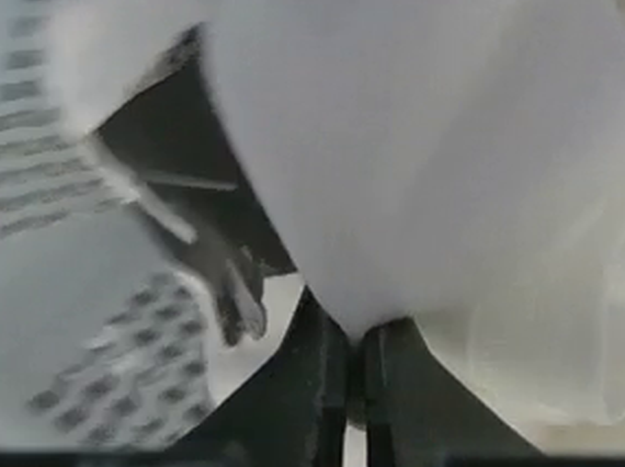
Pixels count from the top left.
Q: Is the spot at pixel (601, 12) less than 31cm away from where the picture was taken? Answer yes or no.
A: Yes
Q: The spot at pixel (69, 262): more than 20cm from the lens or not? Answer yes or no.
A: Yes
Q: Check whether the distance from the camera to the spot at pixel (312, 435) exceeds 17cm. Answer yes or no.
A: No
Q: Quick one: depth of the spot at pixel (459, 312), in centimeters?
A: Around 13.7cm
